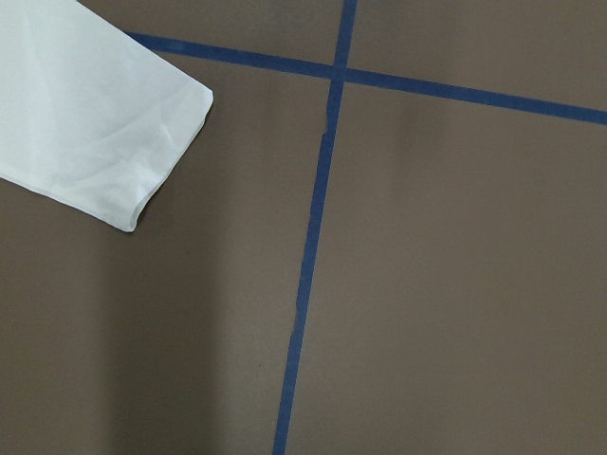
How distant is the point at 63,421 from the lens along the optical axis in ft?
1.15

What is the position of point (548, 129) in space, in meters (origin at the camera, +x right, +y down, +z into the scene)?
(0.189, -0.075, 0.340)

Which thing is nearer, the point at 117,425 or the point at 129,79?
the point at 129,79

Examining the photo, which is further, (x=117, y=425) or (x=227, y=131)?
(x=117, y=425)

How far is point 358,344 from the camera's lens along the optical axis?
353 mm

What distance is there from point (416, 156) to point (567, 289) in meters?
0.17

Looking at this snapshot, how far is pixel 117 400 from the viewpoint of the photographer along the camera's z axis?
1.146 feet

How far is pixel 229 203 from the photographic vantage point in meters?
0.34

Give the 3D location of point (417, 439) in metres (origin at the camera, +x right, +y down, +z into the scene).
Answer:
(0.094, 0.177, 0.363)

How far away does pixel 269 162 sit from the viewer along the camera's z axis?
1.096 feet

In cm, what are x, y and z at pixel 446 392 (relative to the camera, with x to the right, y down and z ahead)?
(11.6, 13.7, 36.0)

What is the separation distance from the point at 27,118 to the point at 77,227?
0.09 m

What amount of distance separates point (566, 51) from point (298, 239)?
9.86 inches

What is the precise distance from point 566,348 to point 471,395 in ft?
0.29

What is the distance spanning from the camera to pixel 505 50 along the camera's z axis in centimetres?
33.1

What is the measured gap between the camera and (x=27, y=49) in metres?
0.32

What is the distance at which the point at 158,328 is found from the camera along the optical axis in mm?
344

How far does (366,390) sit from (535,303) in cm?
15.4

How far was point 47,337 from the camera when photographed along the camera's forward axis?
1.121ft

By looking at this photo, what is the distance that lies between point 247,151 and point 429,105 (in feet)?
0.47
